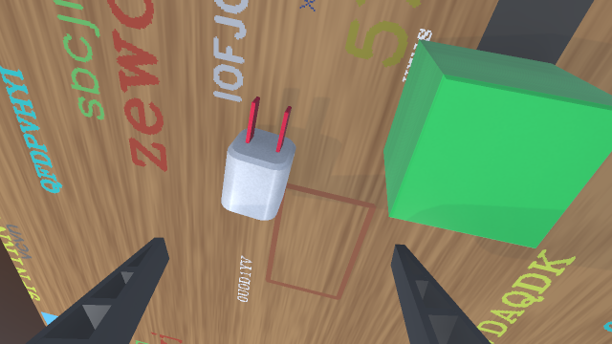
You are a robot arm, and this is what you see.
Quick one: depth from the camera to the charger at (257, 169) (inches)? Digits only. 4.8
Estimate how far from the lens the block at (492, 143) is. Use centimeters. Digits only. 8.2
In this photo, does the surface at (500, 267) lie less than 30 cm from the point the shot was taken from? Yes.
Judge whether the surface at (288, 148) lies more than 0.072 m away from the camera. Yes.
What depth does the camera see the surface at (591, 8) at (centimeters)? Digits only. 10.1
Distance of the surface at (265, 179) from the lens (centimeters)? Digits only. 12.4
